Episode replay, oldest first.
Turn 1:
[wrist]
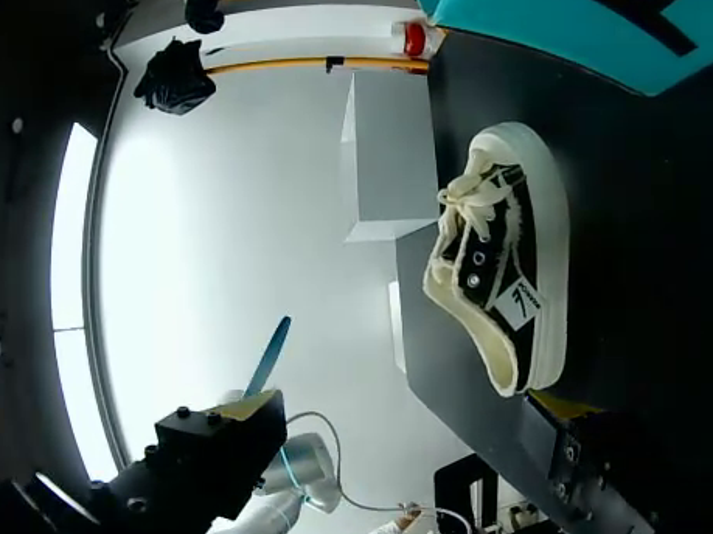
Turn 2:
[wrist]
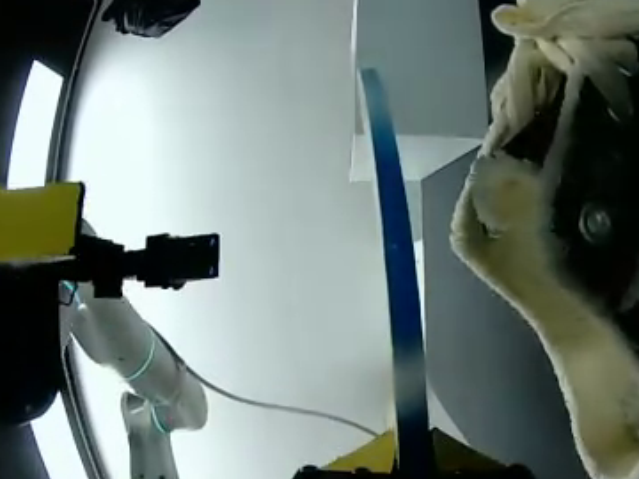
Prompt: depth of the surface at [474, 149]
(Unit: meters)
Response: 0.40 m

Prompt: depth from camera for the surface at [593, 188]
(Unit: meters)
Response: 0.08 m

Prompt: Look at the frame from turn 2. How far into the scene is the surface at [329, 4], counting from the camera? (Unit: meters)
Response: 1.58 m

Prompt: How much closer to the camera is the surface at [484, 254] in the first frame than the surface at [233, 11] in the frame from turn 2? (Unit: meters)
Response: 1.38 m

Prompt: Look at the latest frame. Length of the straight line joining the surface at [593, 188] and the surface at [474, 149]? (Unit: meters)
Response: 0.36 m

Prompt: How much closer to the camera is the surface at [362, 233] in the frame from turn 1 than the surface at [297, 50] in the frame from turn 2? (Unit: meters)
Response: 0.90 m

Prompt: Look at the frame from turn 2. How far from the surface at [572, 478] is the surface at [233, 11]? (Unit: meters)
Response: 2.08 m

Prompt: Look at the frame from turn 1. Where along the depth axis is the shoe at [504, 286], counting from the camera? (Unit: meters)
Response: 0.24 m

